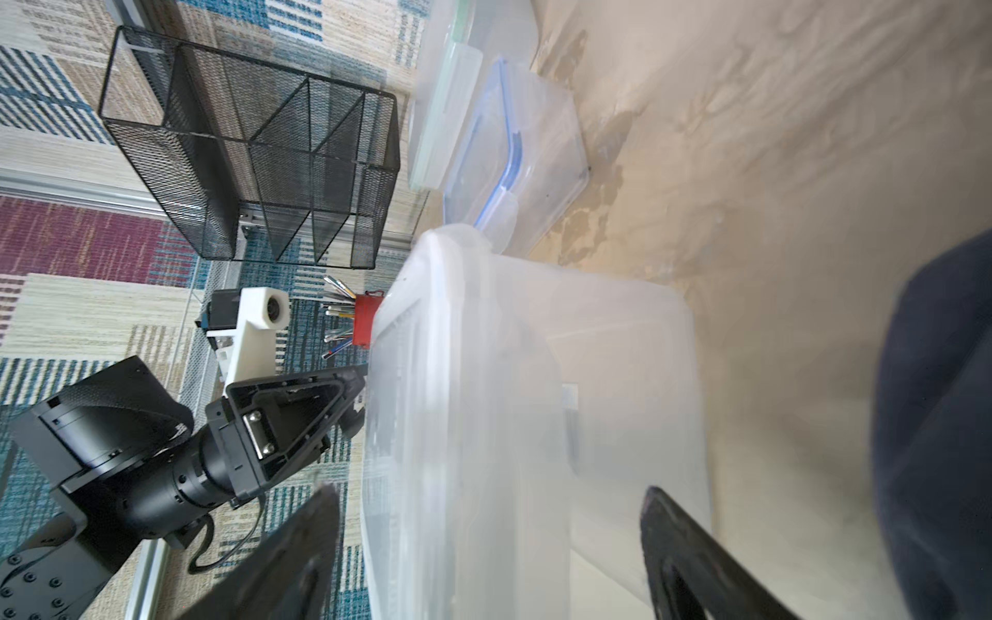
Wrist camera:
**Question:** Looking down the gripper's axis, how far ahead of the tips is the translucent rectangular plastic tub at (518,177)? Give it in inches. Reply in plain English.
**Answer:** Estimated 5 inches.

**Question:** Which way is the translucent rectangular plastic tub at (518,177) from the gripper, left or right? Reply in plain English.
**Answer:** Looks like right.

